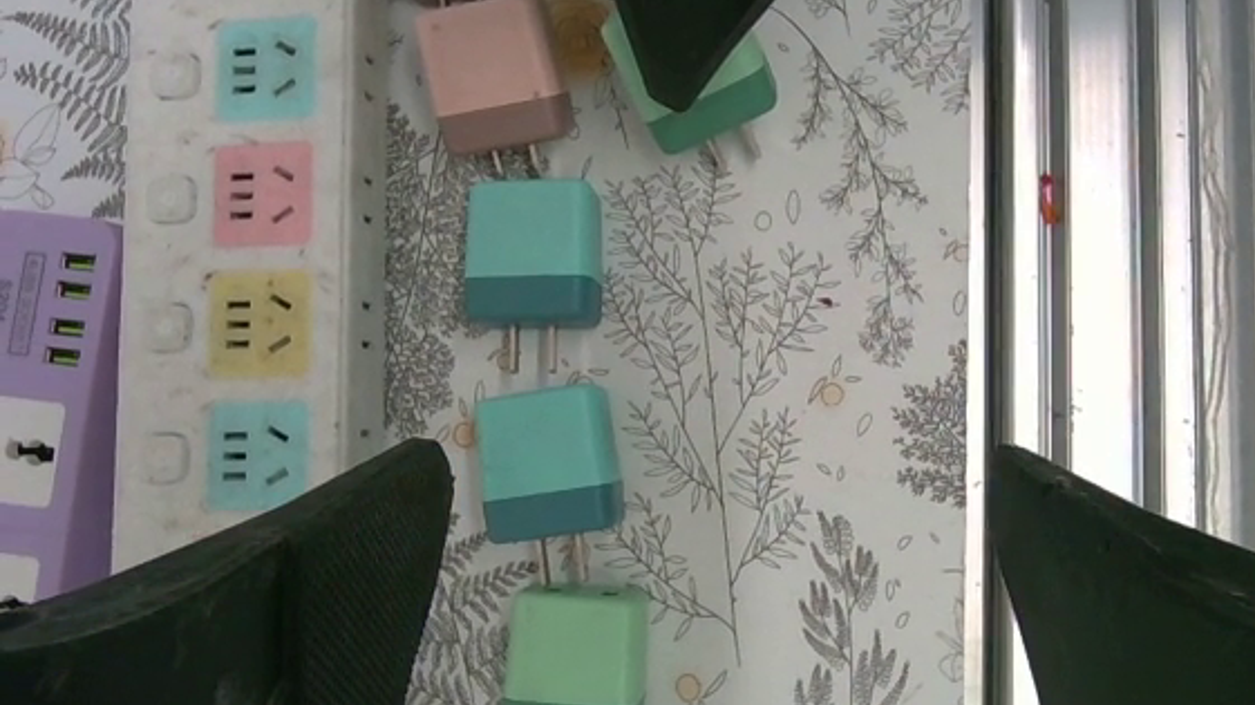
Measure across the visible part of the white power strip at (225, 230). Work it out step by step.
True span ≈ 8.1 cm
Edges: (126, 227), (385, 235)
Span in the image = sqrt((385 - 126)^2 + (235 - 227)^2) = 259 px
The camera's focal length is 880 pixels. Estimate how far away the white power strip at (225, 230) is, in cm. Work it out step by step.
Depth = focal length * true span / span in the image = 880 * 8.1 / 259 = 27.5 cm
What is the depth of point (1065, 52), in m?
0.30
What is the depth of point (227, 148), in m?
0.28
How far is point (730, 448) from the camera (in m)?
0.29
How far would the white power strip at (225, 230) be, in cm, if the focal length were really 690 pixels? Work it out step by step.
Depth = focal length * true span / span in the image = 690 * 8.1 / 259 = 21.6 cm
